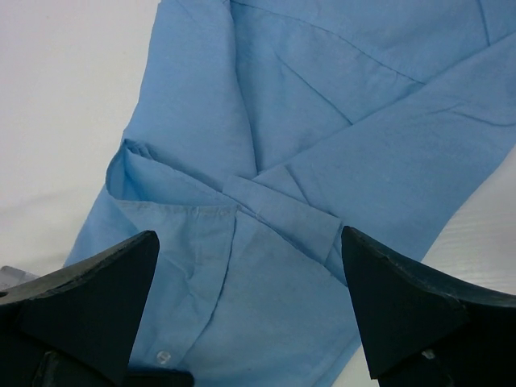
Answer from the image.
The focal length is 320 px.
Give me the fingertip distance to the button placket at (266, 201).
122 mm.
